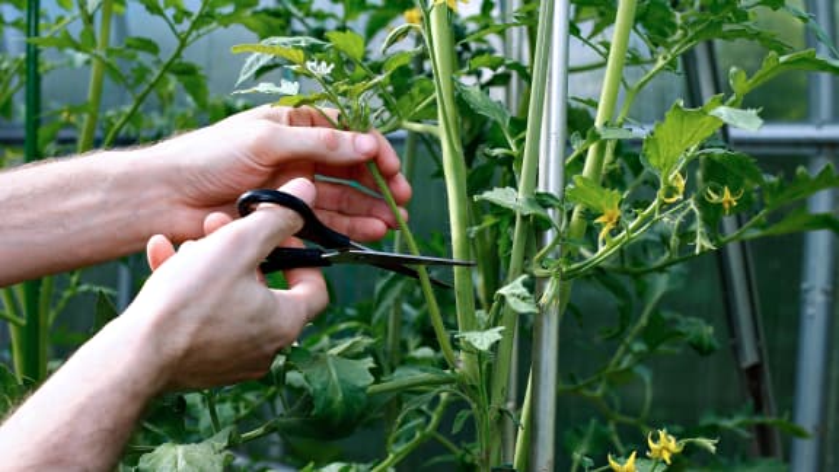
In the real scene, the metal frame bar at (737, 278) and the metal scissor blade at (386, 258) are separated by 557mm, point to point.
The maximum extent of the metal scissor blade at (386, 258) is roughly 99mm.
